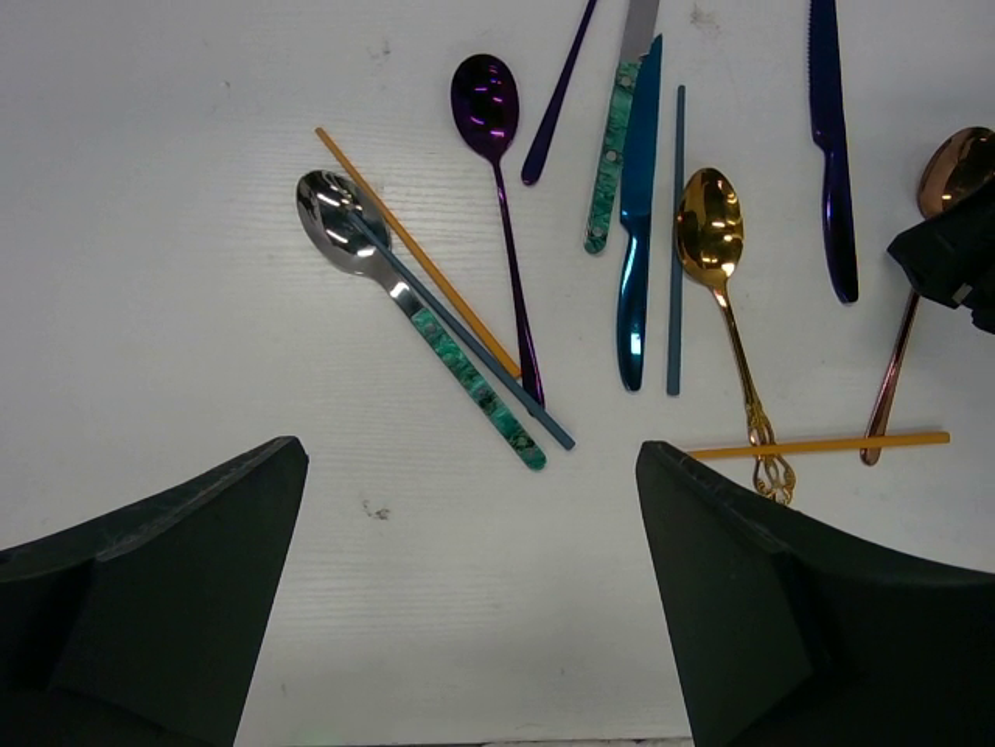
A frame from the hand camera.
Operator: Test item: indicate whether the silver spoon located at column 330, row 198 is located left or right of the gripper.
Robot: left
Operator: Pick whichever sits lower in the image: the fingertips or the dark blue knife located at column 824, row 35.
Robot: the fingertips
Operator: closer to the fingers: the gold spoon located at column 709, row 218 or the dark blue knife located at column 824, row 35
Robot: gold spoon
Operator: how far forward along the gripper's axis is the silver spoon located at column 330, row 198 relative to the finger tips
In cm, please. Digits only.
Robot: 20.3
